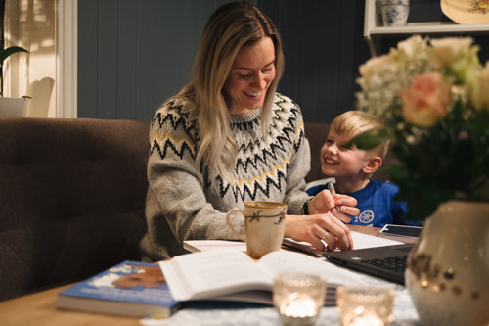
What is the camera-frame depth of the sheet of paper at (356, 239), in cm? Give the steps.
Opposite edges: (283, 242), (403, 243)
Real size parallel to the image plane ≈ 27.0 cm
Apparent size = sqrt((403 - 283)^2 + (243 - 242)^2) = 120 px
Focal length ≈ 500 px
Distance = focal length * real size / apparent size = 500 * 27.0 / 120 = 112.5 cm
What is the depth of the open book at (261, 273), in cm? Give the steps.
Opposite edges: (164, 277), (355, 273)
Real size parallel to the image plane ≈ 29.1 cm
Apparent size = sqrt((355 - 164)^2 + (277 - 273)^2) = 191 px
Distance = focal length * real size / apparent size = 500 * 29.1 / 191 = 76.2 cm
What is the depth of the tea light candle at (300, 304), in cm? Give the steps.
Opposite edges: (279, 305), (317, 304)
Real size parallel to the image plane ≈ 4.8 cm
Apparent size = sqrt((317 - 279)^2 + (305 - 304)^2) = 38 px
Distance = focal length * real size / apparent size = 500 * 4.8 / 38 = 63.2 cm
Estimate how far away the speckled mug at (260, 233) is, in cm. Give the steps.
Opposite edges: (226, 221), (285, 221)
Real size parallel to the image plane ≈ 11.1 cm
Apparent size = 285 - 226 = 59 px
Distance = focal length * real size / apparent size = 500 * 11.1 / 59 = 94.1 cm
